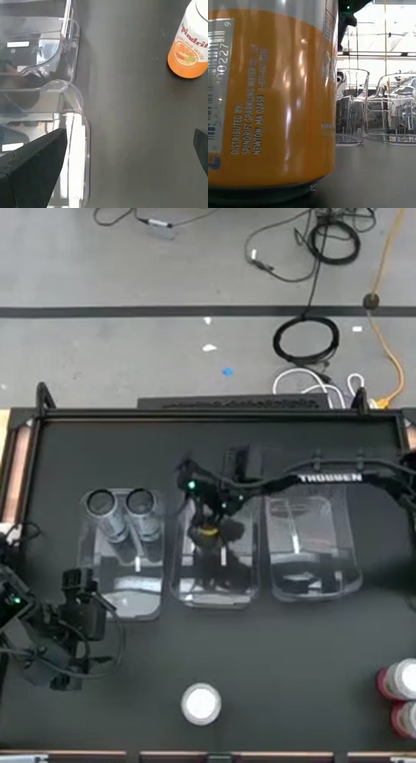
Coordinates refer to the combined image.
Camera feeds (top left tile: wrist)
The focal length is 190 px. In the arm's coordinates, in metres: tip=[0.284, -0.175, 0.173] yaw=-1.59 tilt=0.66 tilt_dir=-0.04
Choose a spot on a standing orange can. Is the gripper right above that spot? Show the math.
Standing orange can: pixel (202, 40)
Spot straight below the gripper: (122, 154)
Error right in the picture ~ 0.093 m
Error up in the picture ~ 0.122 m
Picture right, in the arm's axes = (cos(yaw), sin(yaw)) = (cos(-1.59), sin(-1.59)) = (-0.019, -1.000)
Picture up, in the arm's axes = (-sin(yaw), cos(yaw)) = (1.000, -0.019)
Move = error right * picture right + error up * picture up = 0.093 * (-0.019, -1.000) + 0.122 * (1.000, -0.019) = (0.120, -0.095) m
New position = tip + move = (0.284, -0.175) + (0.120, -0.095) = (0.404, -0.270) m
Distance to move = sqrt(0.120**2 + (-0.095)**2) = 0.153 m
Lined up (within 0.02 m)? 0.153 >= 0.02, so no
